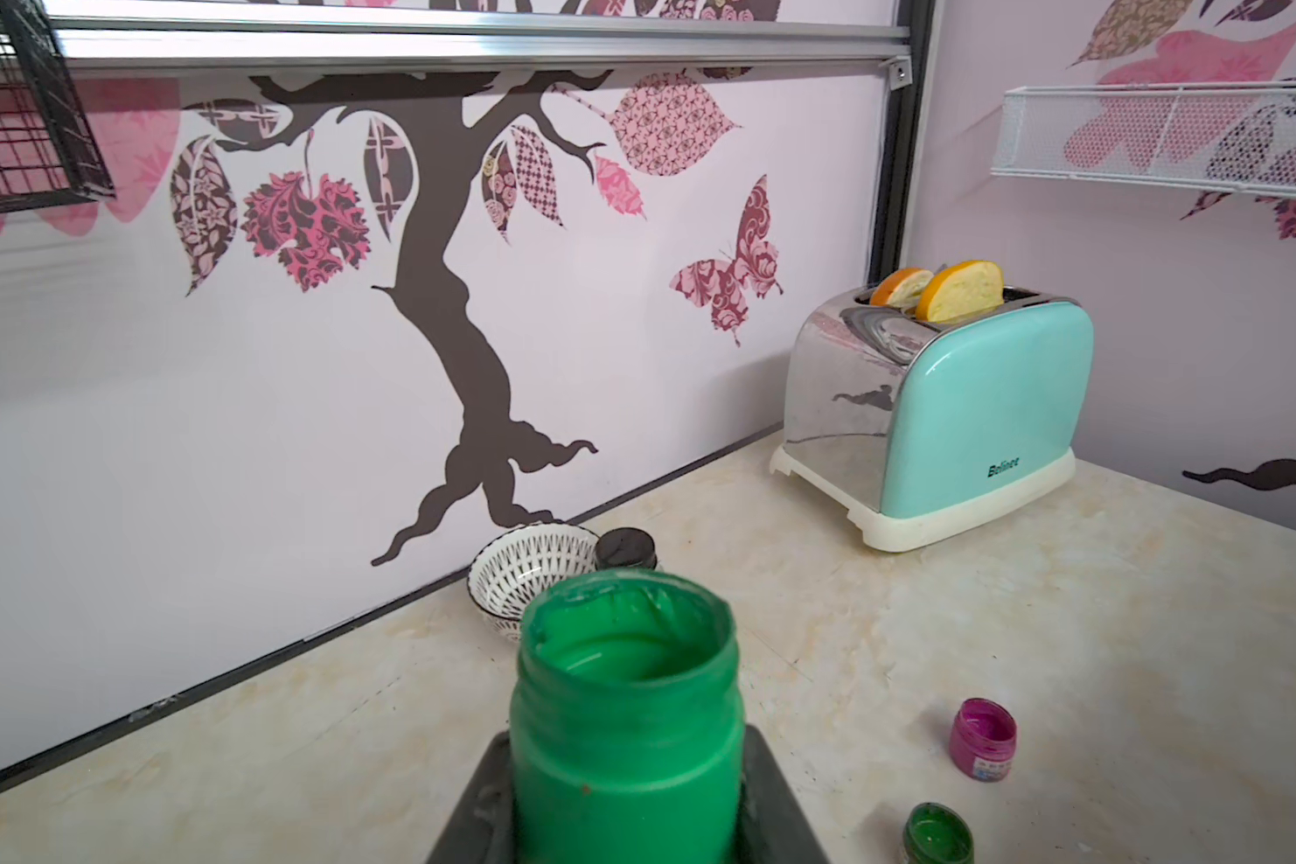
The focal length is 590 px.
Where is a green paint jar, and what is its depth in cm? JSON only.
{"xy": [629, 704], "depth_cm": 6.8}
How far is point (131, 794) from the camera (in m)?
0.385
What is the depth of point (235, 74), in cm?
38.9
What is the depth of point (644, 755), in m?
0.069
